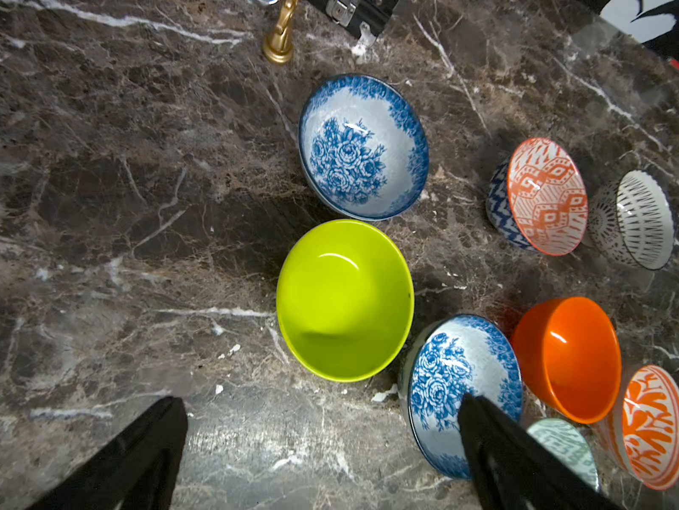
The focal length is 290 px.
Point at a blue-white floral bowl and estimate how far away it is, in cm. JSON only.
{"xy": [461, 358], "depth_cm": 28.4}
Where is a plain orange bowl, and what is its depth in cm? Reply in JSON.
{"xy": [565, 341], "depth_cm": 32.0}
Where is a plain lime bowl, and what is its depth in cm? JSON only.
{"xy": [344, 293], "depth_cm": 25.9}
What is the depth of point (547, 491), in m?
0.061
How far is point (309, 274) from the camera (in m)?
0.249
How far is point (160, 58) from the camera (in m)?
0.242
